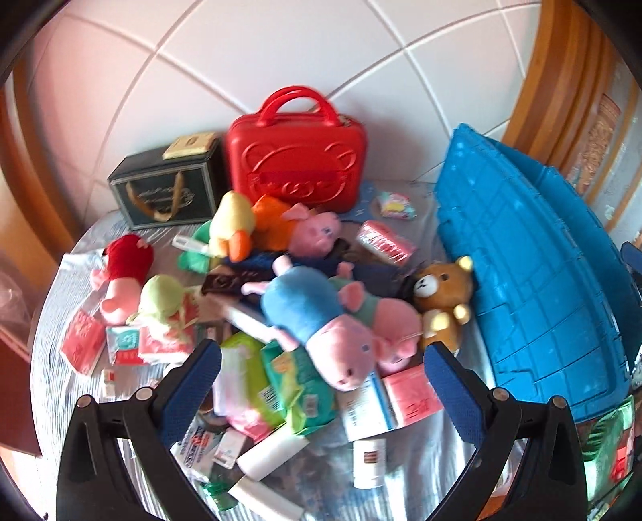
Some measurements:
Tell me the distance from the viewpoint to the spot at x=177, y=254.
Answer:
The spot at x=177, y=254 sits about 49.1 centimetres away.
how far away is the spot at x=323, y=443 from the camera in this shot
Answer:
Somewhere near 31.0 centimetres.
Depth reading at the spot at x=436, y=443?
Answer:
Its depth is about 30.8 centimetres.
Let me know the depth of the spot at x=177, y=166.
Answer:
41.5 centimetres from the camera.
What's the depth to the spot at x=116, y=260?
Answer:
I'd say 36.8 centimetres.
